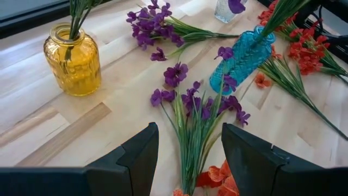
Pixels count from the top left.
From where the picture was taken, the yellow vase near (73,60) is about 21.1 centimeters away.
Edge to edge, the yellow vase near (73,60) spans 6.1 centimeters.
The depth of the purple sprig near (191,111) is 30.2 centimeters.
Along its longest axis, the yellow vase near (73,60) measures 10.1 centimeters.
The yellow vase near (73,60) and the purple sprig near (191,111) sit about 18.9 centimeters from each other.
